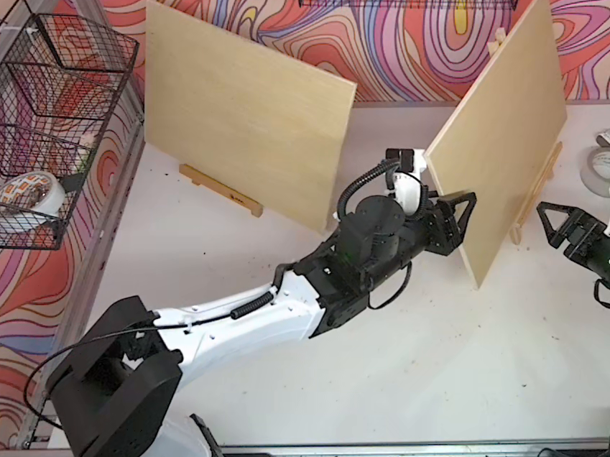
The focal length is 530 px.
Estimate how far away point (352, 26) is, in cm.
111.5
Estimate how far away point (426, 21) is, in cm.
110.1
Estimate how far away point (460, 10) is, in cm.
109.6
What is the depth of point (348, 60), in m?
1.177
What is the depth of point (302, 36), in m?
1.129
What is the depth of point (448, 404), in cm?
82.1
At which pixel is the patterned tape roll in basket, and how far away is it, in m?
(44, 193), 0.727 m
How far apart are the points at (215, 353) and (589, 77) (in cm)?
105.4
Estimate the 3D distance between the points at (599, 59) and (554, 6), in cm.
19.1
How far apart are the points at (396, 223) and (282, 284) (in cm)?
14.0
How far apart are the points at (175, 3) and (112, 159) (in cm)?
36.8
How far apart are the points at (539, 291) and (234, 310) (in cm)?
62.6
